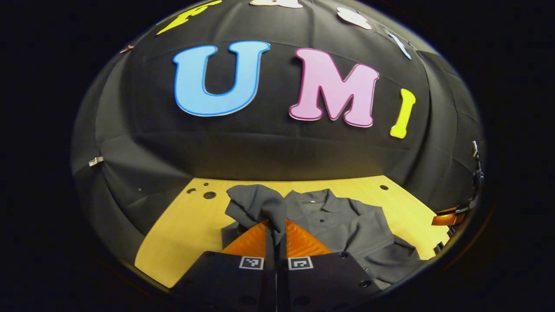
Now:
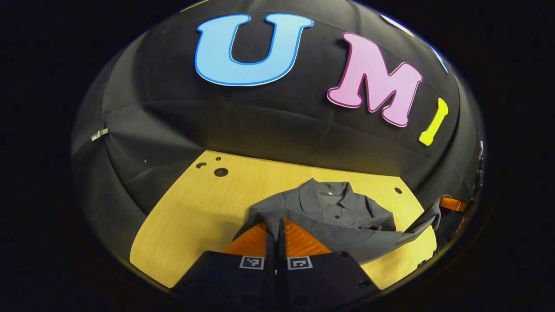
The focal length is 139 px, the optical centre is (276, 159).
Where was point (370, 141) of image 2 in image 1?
[341, 146]
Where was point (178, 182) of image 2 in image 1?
[171, 206]
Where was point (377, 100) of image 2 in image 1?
[336, 107]
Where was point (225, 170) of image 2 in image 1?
[213, 193]
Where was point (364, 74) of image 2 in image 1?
[319, 87]
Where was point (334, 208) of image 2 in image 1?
[317, 213]
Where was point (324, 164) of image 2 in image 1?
[303, 176]
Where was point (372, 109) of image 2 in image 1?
[333, 117]
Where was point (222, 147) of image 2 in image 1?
[208, 173]
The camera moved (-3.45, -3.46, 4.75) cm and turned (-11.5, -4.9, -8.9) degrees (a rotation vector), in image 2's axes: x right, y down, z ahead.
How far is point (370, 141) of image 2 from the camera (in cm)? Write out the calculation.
Match in image 1: (341, 146)
Lens distortion: too large to triangulate
Depth by eye ≈ 43.3 cm
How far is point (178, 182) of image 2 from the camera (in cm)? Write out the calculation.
Match in image 1: (171, 206)
Lens distortion: too large to triangulate
Depth by eye ≈ 39.8 cm
